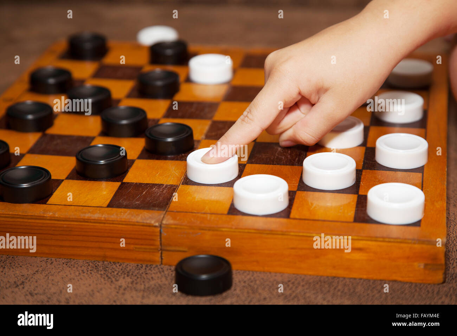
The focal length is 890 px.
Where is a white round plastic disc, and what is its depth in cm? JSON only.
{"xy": [395, 203], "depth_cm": 41.8}
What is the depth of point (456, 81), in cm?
52.4
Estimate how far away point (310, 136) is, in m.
0.475
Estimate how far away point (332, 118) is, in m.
0.466
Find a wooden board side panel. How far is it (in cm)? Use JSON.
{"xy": [308, 256], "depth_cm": 42.0}
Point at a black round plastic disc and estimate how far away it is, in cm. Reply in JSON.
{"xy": [203, 275], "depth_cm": 40.3}
